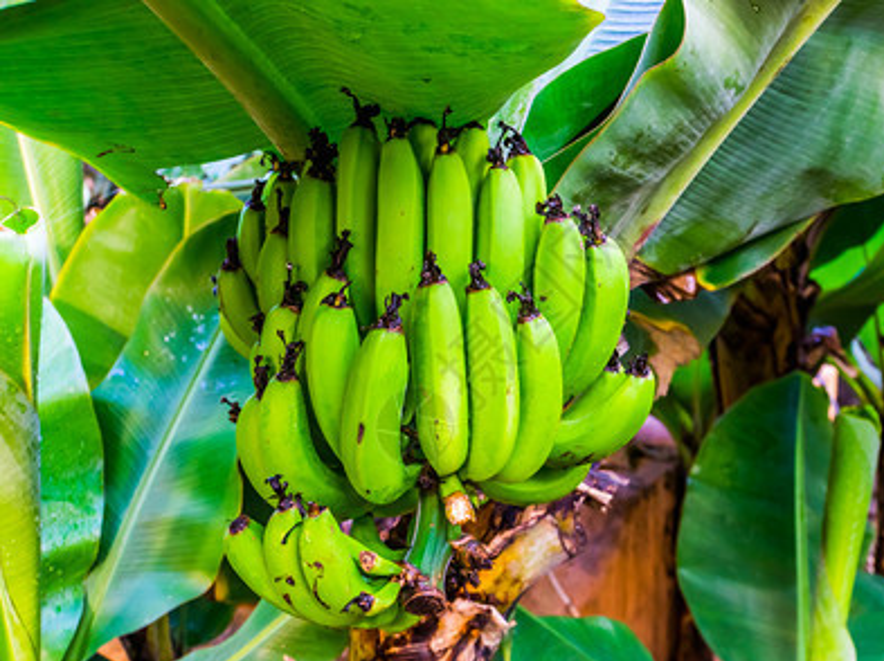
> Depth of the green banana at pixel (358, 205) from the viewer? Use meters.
Close to 1.111 m.
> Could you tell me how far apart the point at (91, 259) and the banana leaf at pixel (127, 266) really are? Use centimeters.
My estimate is 4.5 cm.
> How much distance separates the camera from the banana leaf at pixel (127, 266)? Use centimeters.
About 162.9 cm from the camera.
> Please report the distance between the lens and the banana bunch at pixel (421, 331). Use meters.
About 1.049 m from the camera.
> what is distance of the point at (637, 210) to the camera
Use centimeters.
Maybe 134.8 cm.
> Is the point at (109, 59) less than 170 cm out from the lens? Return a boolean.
true
